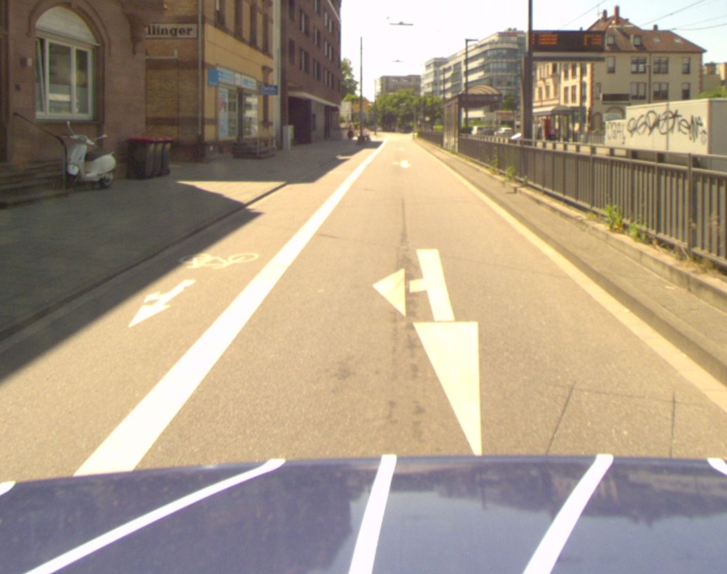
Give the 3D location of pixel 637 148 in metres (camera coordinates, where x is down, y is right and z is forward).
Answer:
(-1.49, 2.98, 6.60)

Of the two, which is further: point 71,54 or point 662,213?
point 71,54

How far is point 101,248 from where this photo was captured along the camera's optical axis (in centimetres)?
858

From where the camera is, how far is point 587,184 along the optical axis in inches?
327

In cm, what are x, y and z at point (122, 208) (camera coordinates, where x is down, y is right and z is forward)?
(-146, -435, 1174)

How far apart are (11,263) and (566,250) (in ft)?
21.1

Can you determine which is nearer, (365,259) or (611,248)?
(611,248)

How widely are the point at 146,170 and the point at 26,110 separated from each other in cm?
430

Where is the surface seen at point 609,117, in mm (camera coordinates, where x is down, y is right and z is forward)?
(-18772, 27828, 68199)

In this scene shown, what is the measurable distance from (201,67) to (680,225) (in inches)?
810

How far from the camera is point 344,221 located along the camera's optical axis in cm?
1113

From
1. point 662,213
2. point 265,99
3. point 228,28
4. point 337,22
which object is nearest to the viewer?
point 662,213

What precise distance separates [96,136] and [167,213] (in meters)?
5.17

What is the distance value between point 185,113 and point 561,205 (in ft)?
57.0

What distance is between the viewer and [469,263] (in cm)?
755

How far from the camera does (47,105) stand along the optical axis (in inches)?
519

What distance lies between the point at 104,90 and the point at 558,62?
34.9 feet

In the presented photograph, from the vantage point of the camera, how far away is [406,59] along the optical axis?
216ft

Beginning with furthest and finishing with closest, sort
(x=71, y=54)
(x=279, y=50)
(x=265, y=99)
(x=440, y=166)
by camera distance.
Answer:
(x=279, y=50) → (x=265, y=99) → (x=440, y=166) → (x=71, y=54)

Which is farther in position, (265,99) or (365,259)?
(265,99)

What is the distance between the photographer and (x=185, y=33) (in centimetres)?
2251

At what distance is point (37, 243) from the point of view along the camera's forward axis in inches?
342

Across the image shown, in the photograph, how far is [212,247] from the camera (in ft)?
29.9
